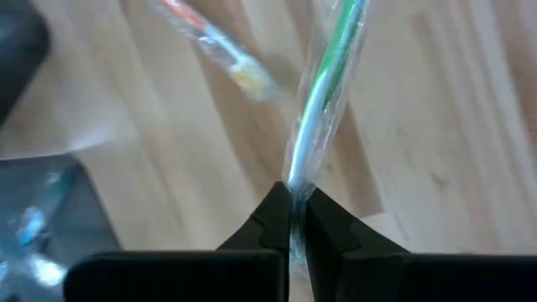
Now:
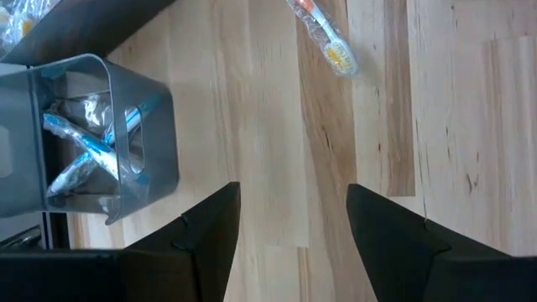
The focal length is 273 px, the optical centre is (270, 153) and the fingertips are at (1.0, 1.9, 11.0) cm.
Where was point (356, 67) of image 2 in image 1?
[274, 84]
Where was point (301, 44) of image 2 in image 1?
[206, 72]
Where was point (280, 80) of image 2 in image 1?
[196, 120]
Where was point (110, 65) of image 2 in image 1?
out of view
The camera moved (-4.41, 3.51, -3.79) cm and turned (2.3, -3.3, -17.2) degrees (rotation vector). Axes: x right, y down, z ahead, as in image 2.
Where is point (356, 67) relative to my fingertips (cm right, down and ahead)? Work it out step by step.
Match in image 1: (274, 84)
Lens distortion: small
Corrected for the turn = (274, 84) rotated by (-2.3, 3.3, 17.2) degrees = (308, 102)
Shift in x = 308 - 356 = -48 px
Pixels from centre = 308 - 270 = 38 px
Depth = (focal length * move right - pixels from centre * move ahead) / shift = (273 * (-4.41) - 38 * (-3.79)) / (-48) = (-1203.93 - (-144.02)) / (-48) = -1059.91 / (-48) = 22.1 cm
Right of the camera = (x - centre x) * depth / focal length = (356 - 270) * 22.1 / 273 = 7.0 cm
Down from the camera = (y - centre y) * depth / focal length = (67 - 153) * 22.1 / 273 = -7.0 cm
From the fingertips = (right, down, depth) - fingertips = (7.0, -7.0, 22.1) - (1.0, 1.9, 11.0) = (6.0, -8.9, 11.1) cm
Would the fingertips close on that exact spot? no
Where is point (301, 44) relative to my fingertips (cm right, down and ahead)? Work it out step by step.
Match in image 1: (206, 72)
Lens distortion: small
Corrected for the turn = (206, 72) rotated by (-2.3, 3.3, 17.2) degrees = (247, 72)
Shift in x = 247 - 301 = -54 px
Pixels from centre = 247 - 270 = -23 px
Depth = (focal length * move right - pixels from centre * move ahead) / shift = (273 * (-4.41) - (-23) * (-3.79)) / (-54) = (-1203.93 - 87.17) / (-54) = -1291.1 / (-54) = 23.9 cm
Right of the camera = (x - centre x) * depth / focal length = (301 - 270) * 23.9 / 273 = 2.7 cm
Down from the camera = (y - centre y) * depth / focal length = (44 - 153) * 23.9 / 273 = -9.5 cm
From the fingertips = (right, down, depth) - fingertips = (2.7, -9.5, 23.9) - (1.0, 1.9, 11.0) = (1.7, -11.4, 12.9) cm
Would the fingertips close on that exact spot? no
